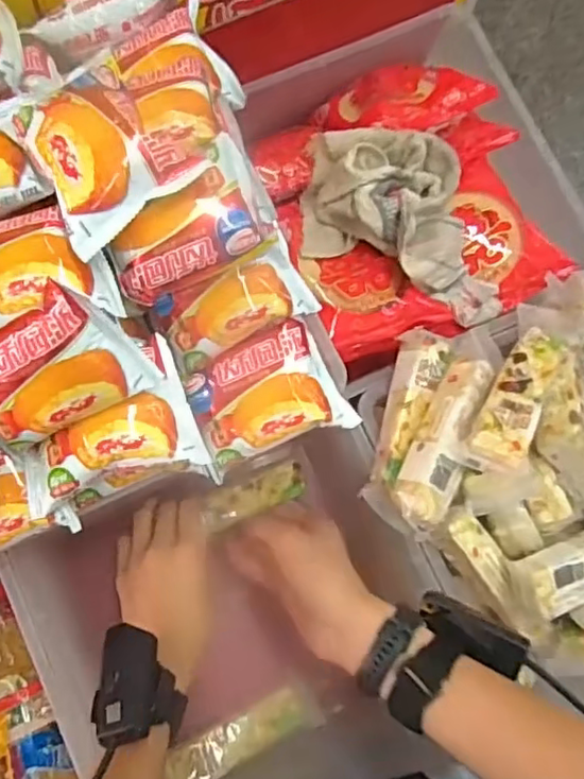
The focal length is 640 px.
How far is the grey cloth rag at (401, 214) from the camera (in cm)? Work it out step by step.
Opposite edges: (316, 136), (499, 312)
True size ~ 21.1 cm
Size in the image = sqrt((499 - 316)**2 + (312 - 136)**2) = 254 px
Distance from the camera = focal length * true size / size in the image = 640 * 21.1 / 254 = 53.2 cm
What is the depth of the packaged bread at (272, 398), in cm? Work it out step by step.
Opposite edges: (198, 426), (329, 372)
True size ~ 8.9 cm
Size in the image = sqrt((329 - 198)**2 + (426 - 372)**2) = 142 px
Distance from the camera = focal length * true size / size in the image = 640 * 8.9 / 142 = 40.1 cm
